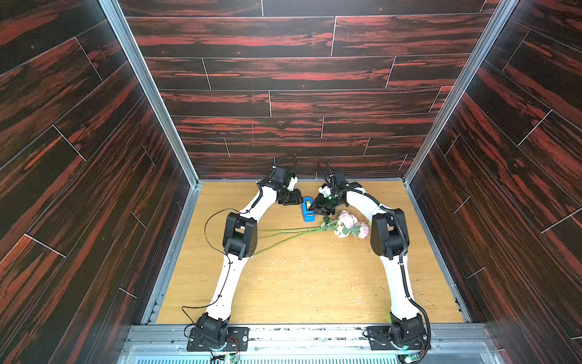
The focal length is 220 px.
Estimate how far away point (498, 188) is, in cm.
70.3
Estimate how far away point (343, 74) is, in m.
0.81
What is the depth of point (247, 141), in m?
1.04
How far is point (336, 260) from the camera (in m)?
0.93
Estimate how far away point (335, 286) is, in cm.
86.4
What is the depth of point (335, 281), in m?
0.88
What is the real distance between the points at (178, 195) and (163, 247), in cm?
27.9
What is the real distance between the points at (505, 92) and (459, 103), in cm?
21.4
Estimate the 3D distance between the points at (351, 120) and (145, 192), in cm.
88.6
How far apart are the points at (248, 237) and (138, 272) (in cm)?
48.3
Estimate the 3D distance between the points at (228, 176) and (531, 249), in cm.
121.9
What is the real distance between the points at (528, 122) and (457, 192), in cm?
32.8
